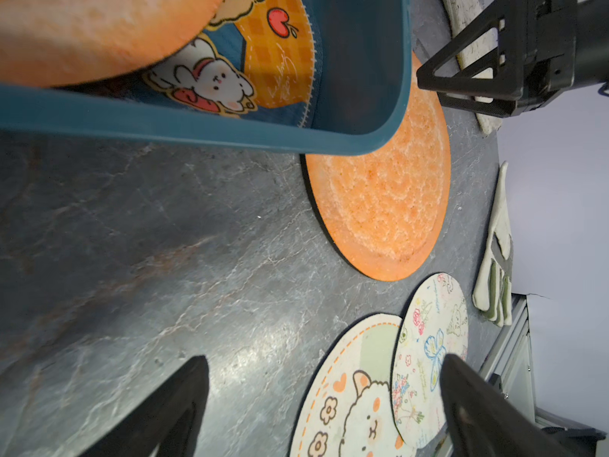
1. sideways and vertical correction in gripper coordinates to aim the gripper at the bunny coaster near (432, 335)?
To line the gripper up with the bunny coaster near (432, 335) in its own frame, it should move 5.1 in to the right and 5.6 in down.
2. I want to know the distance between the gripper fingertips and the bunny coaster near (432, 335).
The Euclidean distance from the gripper fingertips to the bunny coaster near (432, 335) is 9.4 in.
